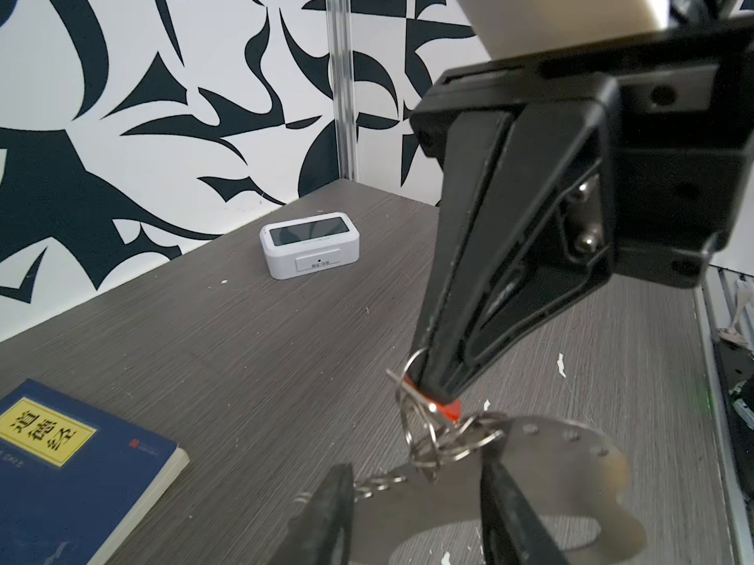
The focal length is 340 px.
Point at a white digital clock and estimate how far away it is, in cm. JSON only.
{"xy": [311, 244], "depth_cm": 48.7}
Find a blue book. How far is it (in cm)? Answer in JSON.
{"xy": [43, 484], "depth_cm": 26.1}
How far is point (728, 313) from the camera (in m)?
0.490
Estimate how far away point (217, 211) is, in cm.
59.7
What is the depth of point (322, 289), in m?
0.485
